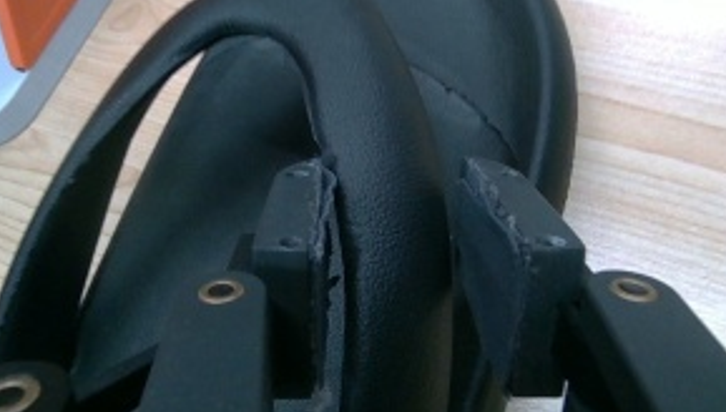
I'd like the distance from the camera to the spot at x=581, y=43.
Roughly 6.6 inches.
what is distance of the spot at x=106, y=129 to the camera
Roughly 5.5 inches.
Can you tell how much farther the camera is from the spot at x=656, y=134 than from the spot at x=169, y=347?
Roughly 3.6 inches.
Tell me the distance from the camera to the spot at x=403, y=111.
Roughly 3.6 inches.
Checking: how far is the spot at x=619, y=1 from my camera right now?
Roughly 6.7 inches.
So how far away from us is the spot at x=591, y=232 in this picture?
Roughly 5.7 inches.
